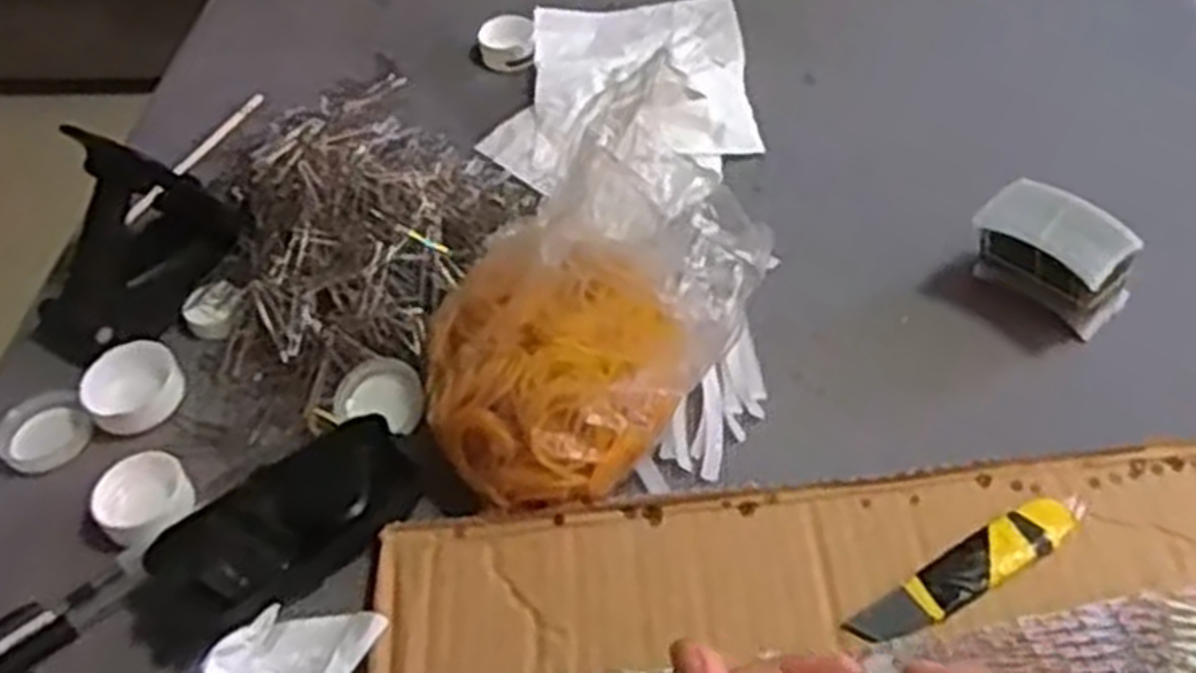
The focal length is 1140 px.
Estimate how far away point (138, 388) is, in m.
0.549
